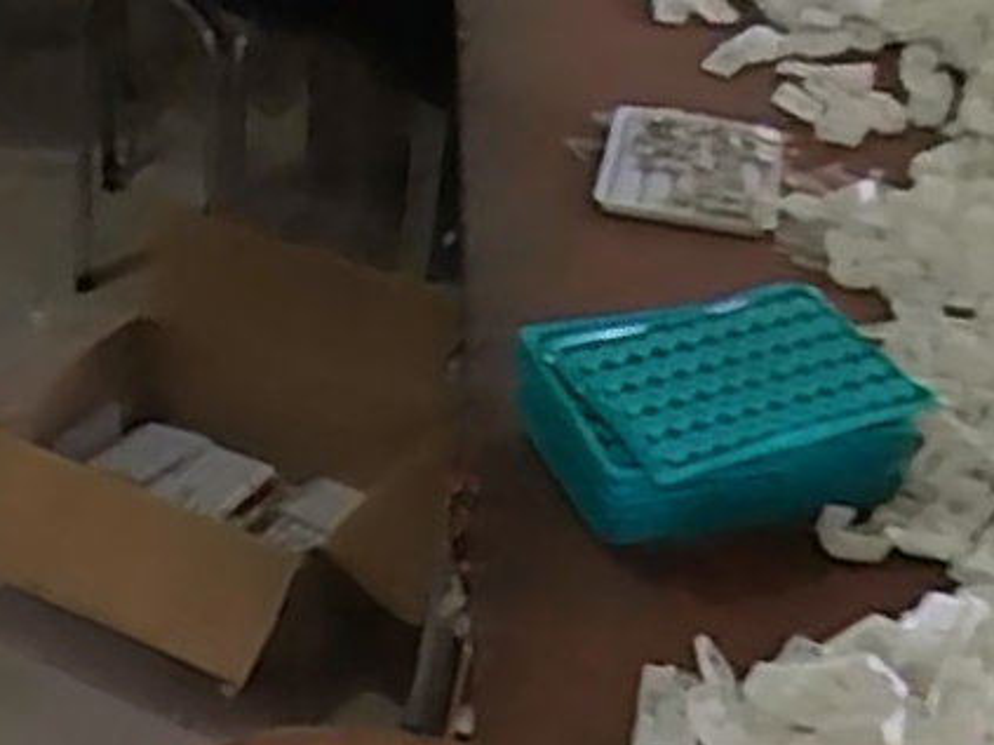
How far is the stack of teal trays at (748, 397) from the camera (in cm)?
63.8
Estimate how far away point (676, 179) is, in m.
0.88
